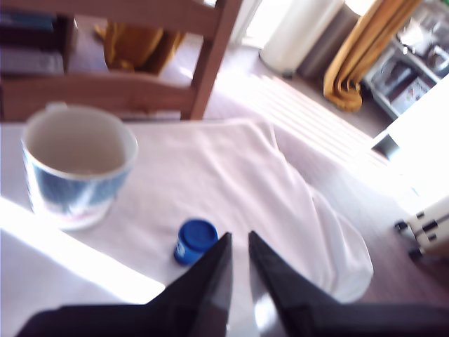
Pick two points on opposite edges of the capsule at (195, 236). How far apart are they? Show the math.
Actual span ≈ 4.6 cm
Edge pixels: (174, 258), (210, 222)
Apparent span = √((210 − 174)² + (258 − 222)²) = 51 px
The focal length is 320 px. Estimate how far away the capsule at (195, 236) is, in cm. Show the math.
Distance = focal length × actual span / apparent span = 320 × 4.6 / 51 = 28.9 cm
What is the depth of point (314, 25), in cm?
229.4
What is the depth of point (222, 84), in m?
1.860
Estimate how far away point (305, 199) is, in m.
0.447
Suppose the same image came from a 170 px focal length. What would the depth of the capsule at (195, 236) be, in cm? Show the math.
Distance = focal length × actual span / apparent span = 170 × 4.6 / 51 = 15.3 cm
